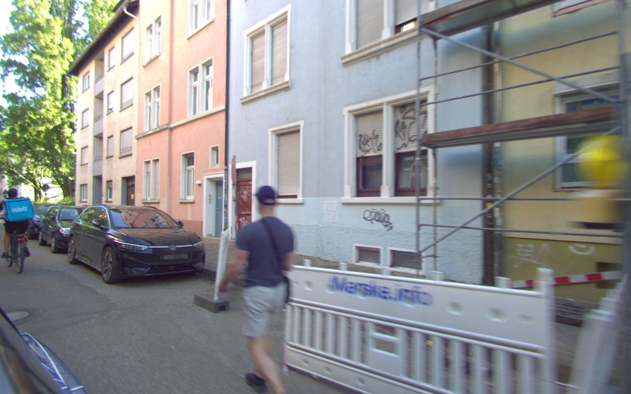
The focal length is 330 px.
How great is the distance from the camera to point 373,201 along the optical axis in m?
7.27

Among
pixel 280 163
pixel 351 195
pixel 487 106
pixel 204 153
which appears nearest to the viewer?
pixel 487 106

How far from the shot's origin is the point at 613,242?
15.6ft

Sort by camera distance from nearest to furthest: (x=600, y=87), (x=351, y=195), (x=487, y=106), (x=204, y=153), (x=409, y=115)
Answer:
(x=600, y=87) → (x=487, y=106) → (x=409, y=115) → (x=351, y=195) → (x=204, y=153)

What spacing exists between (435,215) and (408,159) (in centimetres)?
157

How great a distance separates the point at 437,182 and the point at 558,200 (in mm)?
1879

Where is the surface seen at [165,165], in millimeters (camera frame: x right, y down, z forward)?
(-6752, -1404, 14703)

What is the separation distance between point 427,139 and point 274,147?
5268 millimetres

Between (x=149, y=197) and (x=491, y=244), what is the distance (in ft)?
51.4

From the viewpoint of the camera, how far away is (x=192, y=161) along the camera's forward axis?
1431 centimetres

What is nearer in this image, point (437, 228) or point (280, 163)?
point (437, 228)

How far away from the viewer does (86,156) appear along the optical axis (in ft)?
81.3

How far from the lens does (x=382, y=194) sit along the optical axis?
7.19 meters

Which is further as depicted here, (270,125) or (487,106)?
(270,125)

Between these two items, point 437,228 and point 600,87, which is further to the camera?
point 437,228

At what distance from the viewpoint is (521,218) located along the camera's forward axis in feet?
18.1

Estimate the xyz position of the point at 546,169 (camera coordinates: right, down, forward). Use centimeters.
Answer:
(368, -42, 531)

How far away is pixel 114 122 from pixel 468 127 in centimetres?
2140

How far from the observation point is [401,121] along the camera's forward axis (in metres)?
7.03

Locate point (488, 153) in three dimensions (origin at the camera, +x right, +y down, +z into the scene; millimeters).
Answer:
(3068, -743, 5868)

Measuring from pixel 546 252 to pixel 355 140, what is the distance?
4293 millimetres

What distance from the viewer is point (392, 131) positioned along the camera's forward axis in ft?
23.2

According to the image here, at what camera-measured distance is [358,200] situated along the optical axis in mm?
7531
